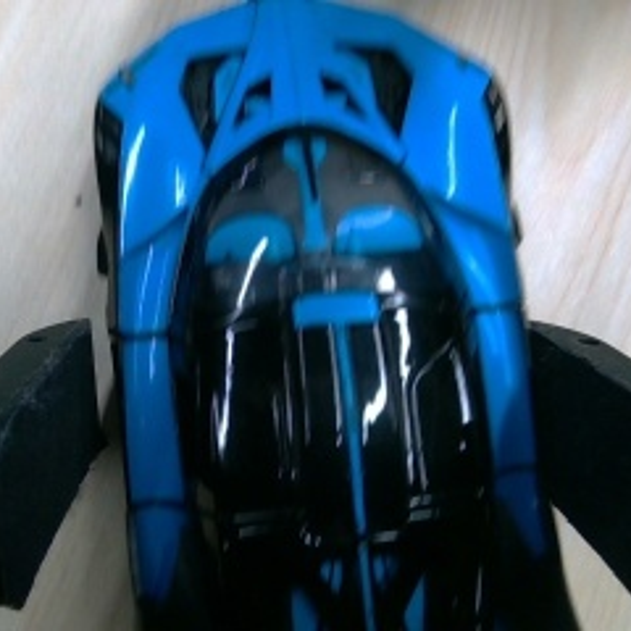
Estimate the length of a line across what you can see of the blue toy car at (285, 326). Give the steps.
Actual span ~ 5.6 cm
Endpoints: (115, 344), (521, 303)
Apparent span = sqrt((521 - 115)**2 + (344 - 303)**2) = 408 px
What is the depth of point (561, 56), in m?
0.12
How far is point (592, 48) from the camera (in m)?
0.12
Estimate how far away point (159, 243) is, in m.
0.08
